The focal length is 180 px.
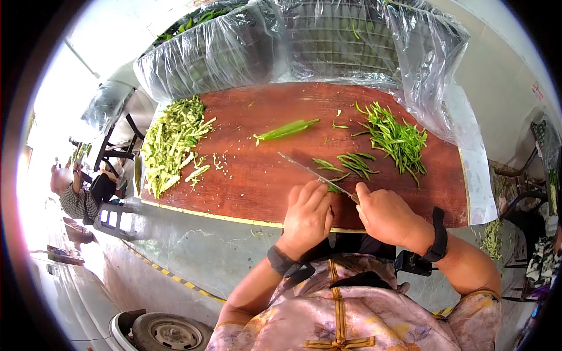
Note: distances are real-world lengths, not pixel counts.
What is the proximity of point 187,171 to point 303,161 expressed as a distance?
313 mm

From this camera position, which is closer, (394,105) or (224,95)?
(394,105)

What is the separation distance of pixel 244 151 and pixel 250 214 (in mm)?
155

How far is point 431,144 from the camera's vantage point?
0.365 metres

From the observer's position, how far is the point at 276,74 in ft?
1.530

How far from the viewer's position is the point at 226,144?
1.422 ft

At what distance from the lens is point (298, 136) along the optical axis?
0.414 metres

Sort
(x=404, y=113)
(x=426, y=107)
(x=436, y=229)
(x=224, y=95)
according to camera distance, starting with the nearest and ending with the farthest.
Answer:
(x=436, y=229)
(x=426, y=107)
(x=404, y=113)
(x=224, y=95)

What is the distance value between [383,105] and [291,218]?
37.6 centimetres

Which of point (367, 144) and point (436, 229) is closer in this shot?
point (436, 229)

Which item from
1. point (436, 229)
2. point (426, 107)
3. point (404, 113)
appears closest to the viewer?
point (436, 229)

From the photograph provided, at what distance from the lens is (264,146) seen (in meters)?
0.417

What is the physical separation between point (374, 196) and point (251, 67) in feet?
1.507

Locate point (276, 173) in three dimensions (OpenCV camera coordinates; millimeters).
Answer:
(-46, -28, 397)

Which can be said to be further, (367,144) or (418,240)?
(367,144)

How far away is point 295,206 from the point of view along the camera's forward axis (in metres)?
0.330

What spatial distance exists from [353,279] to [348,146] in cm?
29.4

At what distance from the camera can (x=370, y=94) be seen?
423mm

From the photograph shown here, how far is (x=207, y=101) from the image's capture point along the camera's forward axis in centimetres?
49.0

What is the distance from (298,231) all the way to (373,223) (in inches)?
5.41

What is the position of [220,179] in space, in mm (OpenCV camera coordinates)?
(-186, -14, 409)

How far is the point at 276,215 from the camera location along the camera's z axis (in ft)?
1.225

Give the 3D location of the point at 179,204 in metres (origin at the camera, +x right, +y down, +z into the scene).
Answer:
(-0.316, 0.050, 0.407)
